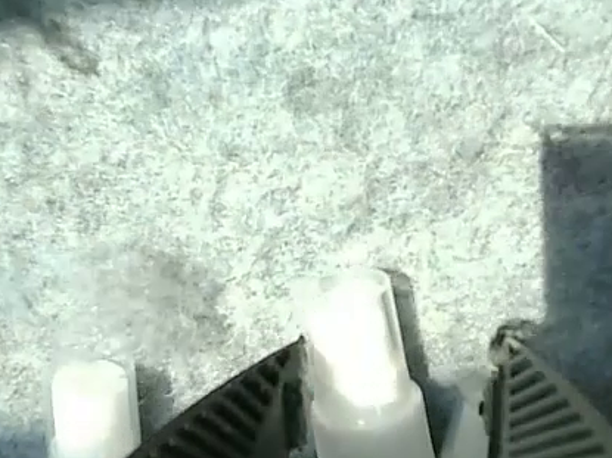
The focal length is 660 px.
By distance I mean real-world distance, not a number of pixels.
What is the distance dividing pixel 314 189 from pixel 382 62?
0.083 ft

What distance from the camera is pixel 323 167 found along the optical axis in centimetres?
12.1

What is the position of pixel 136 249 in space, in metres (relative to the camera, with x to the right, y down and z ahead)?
(-0.033, 0.004, 0.131)

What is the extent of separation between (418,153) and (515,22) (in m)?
0.026

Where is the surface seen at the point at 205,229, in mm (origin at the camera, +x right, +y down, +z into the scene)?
(-19, 0, 128)

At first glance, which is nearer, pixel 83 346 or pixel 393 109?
pixel 393 109

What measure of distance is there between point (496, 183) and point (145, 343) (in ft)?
0.252

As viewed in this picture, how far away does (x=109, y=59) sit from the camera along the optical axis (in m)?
0.119

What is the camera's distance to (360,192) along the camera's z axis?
12.2cm

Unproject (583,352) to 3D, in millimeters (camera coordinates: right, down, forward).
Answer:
(54, 24, 128)

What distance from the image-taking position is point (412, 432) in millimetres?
121

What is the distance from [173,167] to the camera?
0.408 ft

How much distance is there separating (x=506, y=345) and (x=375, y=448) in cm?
3.1

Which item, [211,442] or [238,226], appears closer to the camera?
[211,442]

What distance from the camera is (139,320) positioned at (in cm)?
13.6

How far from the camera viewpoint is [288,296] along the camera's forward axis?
0.131m

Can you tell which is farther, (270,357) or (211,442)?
(270,357)

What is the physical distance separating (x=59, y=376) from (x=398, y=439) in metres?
0.070

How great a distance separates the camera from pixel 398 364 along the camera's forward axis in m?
0.124

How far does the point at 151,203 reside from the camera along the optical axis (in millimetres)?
127

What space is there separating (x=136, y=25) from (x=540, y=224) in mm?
79
